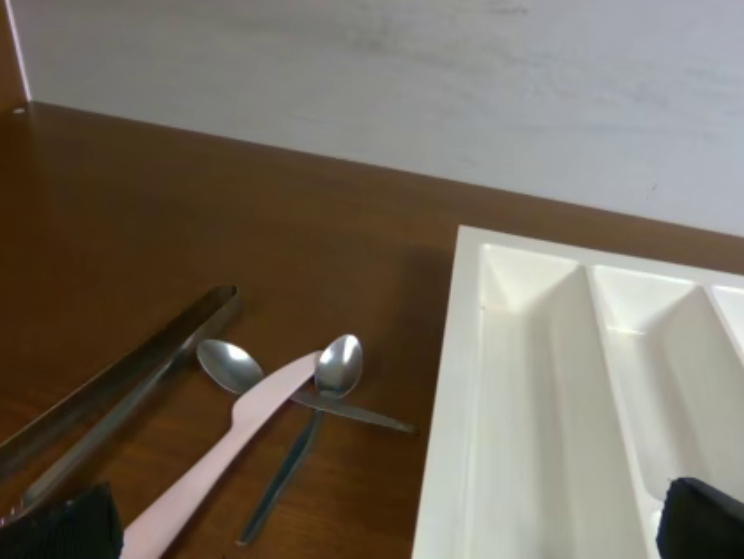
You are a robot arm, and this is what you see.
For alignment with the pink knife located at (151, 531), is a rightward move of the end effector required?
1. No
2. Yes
1
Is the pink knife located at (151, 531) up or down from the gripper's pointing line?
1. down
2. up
1
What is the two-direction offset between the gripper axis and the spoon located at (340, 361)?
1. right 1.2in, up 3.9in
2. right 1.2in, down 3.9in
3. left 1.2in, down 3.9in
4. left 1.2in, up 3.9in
3
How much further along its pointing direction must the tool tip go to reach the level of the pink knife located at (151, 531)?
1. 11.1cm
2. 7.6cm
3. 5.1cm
1
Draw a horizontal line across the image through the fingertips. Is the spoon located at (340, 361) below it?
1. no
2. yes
1
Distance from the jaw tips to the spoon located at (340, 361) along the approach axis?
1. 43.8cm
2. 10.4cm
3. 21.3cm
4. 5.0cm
3
